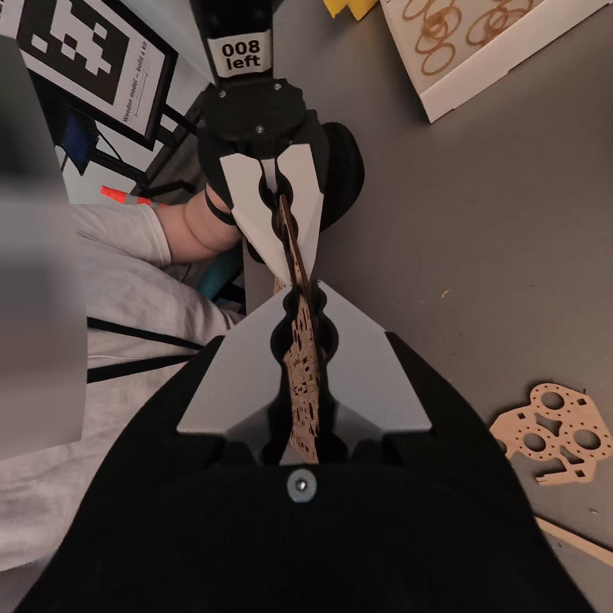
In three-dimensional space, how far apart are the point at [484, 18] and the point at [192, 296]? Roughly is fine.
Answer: 0.46 m.
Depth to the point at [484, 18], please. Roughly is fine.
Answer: 0.21 m.
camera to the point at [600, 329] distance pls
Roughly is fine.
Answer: 0.15 m.
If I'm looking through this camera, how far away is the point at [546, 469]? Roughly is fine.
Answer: 0.15 m.
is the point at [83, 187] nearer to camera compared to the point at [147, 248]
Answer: No.
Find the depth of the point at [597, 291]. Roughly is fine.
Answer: 0.15 m.
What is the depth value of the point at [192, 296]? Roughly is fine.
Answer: 0.43 m.
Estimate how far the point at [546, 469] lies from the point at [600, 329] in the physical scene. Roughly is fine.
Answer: 0.09 m.
